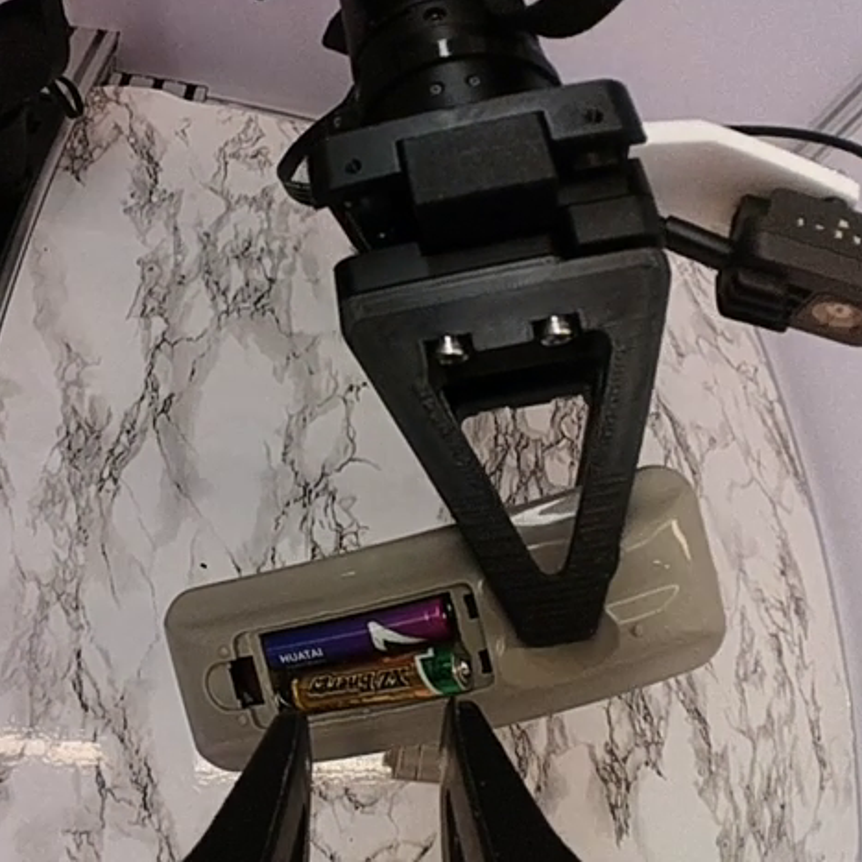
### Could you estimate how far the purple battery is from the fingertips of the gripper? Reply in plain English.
The gap between the jaw tips and the purple battery is about 0.040 m.

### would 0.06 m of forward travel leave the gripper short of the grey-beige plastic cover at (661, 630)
no

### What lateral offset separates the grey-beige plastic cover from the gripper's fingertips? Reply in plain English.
To be in line with the grey-beige plastic cover, the fingertips should slide 0.062 m to the right.

